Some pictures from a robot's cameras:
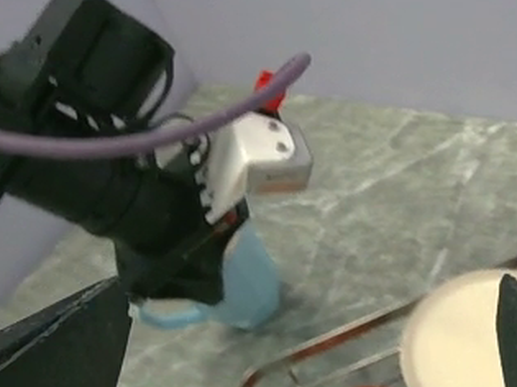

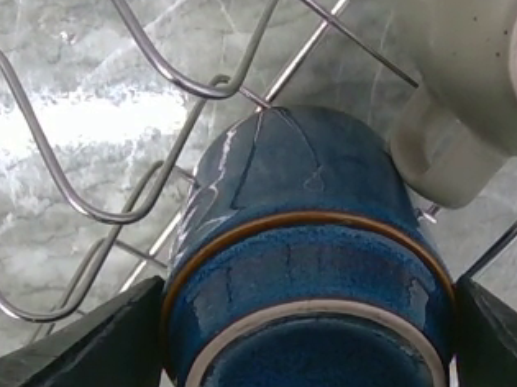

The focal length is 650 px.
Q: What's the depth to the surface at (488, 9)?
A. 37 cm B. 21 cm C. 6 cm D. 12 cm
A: D
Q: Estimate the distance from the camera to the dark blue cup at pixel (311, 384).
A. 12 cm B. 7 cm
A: A
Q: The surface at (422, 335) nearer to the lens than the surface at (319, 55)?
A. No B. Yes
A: B
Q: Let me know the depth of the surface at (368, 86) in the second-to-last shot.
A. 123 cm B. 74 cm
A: B
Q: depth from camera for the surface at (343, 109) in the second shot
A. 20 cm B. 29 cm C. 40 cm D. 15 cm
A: A
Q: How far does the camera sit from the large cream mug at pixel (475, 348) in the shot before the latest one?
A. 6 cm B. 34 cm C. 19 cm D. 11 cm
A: B
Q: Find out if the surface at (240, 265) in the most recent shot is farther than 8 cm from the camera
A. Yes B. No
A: A
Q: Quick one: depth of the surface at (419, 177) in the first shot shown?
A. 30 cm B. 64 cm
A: B
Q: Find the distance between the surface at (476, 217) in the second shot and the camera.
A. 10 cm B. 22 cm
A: B
